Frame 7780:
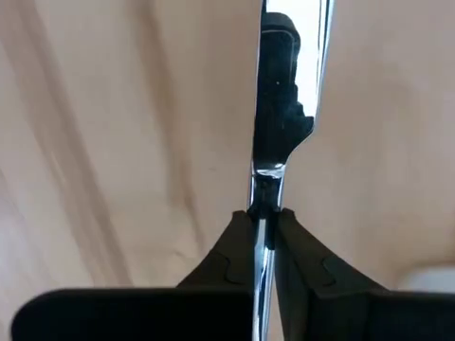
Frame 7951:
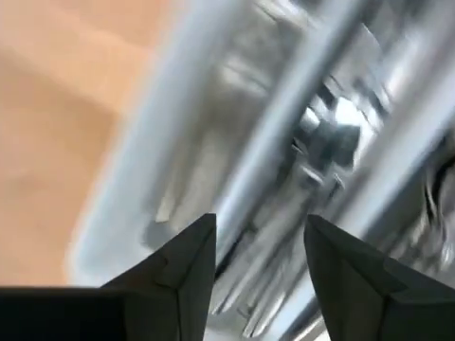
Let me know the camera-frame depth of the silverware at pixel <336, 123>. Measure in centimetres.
approx. 14.5 cm
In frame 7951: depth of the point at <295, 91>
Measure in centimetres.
approx. 15.0 cm
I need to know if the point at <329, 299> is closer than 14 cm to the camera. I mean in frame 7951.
yes
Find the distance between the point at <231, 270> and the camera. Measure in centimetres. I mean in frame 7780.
approx. 6.5 cm
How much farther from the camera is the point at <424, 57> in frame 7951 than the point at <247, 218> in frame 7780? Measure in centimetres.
3.3 cm
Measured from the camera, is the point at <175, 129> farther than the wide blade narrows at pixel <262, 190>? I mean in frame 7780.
yes
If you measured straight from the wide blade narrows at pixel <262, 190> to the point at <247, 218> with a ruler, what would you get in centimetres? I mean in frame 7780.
approx. 1.2 cm
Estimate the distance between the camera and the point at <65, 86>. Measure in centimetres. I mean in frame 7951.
approx. 21.2 cm
